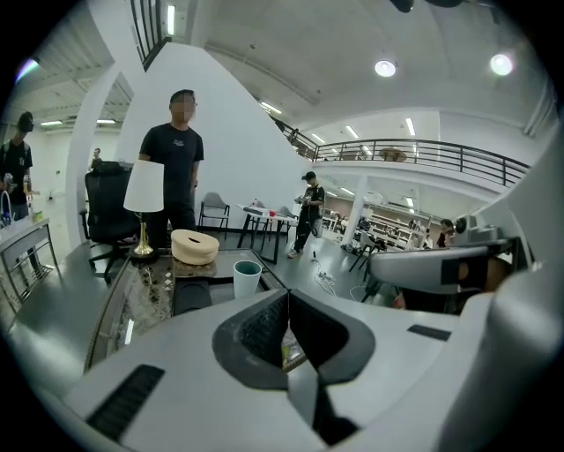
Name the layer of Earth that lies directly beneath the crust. The mantle
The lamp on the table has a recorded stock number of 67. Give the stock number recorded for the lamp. The lamp's recorded stock number is 67.
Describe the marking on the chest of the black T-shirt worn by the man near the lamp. Small light-coloured lettering
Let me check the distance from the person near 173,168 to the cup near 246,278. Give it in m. Just about 0.97 m.
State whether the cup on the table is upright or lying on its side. Upright
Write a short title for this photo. Robot gripper in a bright workspace
